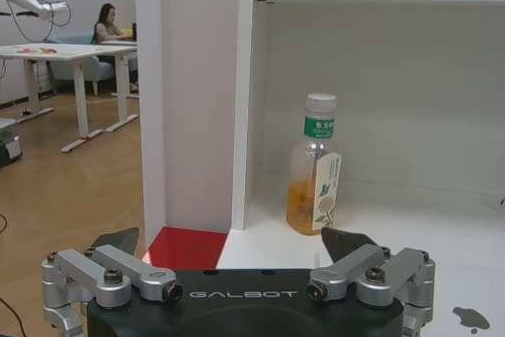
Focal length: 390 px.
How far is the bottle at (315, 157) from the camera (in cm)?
56.0
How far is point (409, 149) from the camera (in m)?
0.72
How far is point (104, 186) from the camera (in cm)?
246.5
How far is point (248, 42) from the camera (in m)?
0.50
